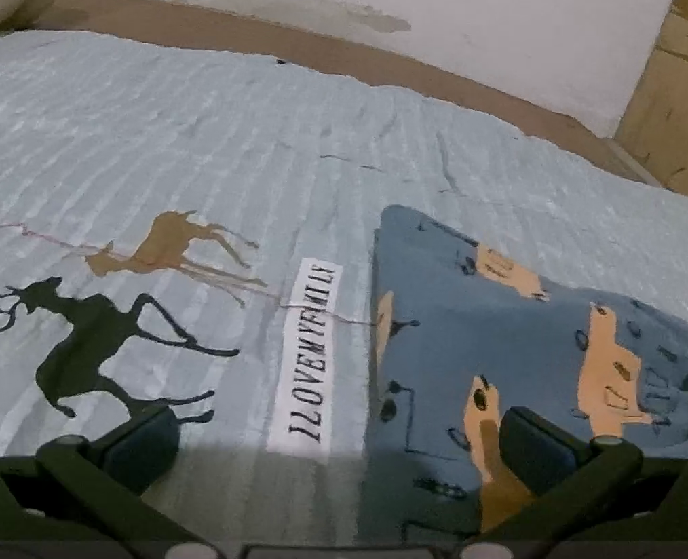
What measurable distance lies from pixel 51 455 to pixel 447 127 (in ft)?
1.812

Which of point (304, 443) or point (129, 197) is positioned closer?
point (304, 443)

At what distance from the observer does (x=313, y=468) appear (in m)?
0.154

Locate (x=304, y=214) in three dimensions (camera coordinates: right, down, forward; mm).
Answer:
(-25, -41, 311)

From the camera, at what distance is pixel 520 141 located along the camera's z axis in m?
0.595

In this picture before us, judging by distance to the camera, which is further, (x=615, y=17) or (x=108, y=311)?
(x=615, y=17)

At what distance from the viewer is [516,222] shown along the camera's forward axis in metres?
0.404

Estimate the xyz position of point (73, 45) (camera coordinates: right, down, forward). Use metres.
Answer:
(-0.338, -0.295, 0.517)

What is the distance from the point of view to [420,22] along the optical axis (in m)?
1.314

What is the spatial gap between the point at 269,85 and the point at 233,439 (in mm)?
470

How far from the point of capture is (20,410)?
131 mm

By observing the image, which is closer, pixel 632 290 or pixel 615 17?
pixel 632 290

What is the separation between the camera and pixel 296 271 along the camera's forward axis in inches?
9.88

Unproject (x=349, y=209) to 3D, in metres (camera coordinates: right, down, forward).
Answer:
(0.004, -0.046, 0.334)

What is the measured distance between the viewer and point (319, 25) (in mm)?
1333

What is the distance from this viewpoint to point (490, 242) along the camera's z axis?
36.1 cm

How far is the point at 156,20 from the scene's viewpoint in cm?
97.2

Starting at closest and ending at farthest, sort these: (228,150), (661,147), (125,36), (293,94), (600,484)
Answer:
(600,484) → (228,150) → (293,94) → (125,36) → (661,147)

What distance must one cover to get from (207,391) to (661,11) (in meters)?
1.716

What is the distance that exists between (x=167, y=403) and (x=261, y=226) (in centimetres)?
14.2

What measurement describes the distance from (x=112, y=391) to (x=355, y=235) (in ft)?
0.609

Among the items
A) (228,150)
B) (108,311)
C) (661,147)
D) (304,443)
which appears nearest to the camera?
(304,443)

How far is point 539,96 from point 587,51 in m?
0.222
